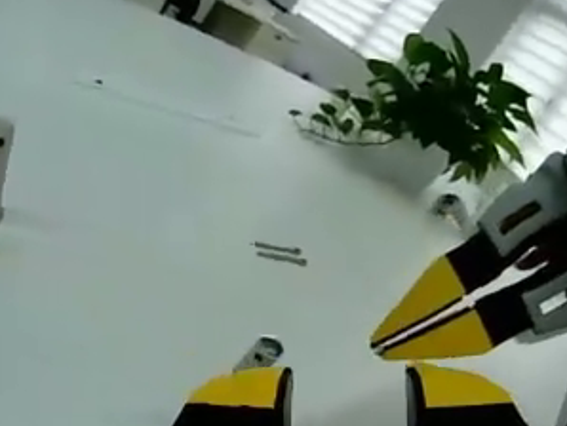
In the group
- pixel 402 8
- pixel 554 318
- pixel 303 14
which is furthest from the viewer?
pixel 303 14

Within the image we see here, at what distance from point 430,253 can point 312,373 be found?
0.42 meters

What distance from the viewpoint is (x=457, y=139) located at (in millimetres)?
770

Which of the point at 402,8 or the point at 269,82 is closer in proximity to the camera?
the point at 269,82

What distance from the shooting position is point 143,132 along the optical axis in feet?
1.35

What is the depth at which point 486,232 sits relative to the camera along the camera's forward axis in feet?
0.54

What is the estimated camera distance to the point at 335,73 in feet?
11.11

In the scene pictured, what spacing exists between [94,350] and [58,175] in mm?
151

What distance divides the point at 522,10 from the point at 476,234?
2.93 meters

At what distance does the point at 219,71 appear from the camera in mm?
804

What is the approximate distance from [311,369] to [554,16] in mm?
2926

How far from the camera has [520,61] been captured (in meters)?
2.22

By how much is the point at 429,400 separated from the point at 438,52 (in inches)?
33.65

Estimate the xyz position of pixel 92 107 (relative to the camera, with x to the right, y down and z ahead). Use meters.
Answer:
(-0.208, -0.108, 0.386)

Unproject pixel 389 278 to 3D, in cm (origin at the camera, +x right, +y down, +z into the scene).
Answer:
(12.4, 7.9, 46.3)

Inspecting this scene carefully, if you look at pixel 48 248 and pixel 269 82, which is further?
pixel 269 82

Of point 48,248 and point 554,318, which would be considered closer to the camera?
point 554,318

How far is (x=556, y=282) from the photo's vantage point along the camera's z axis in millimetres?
152

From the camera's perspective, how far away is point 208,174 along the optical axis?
422 millimetres

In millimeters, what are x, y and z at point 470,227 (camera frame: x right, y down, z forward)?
(426, 36, 850)

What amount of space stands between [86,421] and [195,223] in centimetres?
20.5

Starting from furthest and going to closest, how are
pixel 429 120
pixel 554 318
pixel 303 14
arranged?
1. pixel 303 14
2. pixel 429 120
3. pixel 554 318

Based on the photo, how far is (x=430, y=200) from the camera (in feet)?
3.12
